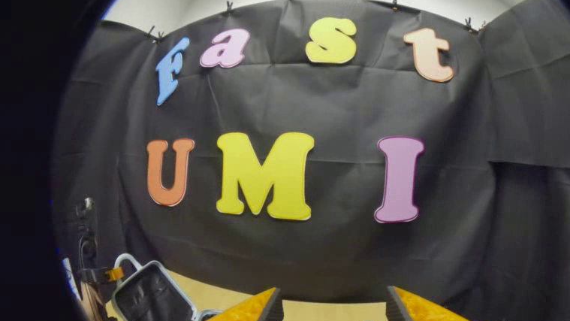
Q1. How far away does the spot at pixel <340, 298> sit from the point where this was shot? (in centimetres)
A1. I'd estimate 71.5 centimetres.

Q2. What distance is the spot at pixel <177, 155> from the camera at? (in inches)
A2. About 36.2 inches from the camera.

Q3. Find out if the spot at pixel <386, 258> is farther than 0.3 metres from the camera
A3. Yes.

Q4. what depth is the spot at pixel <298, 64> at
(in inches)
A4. 32.3 inches.

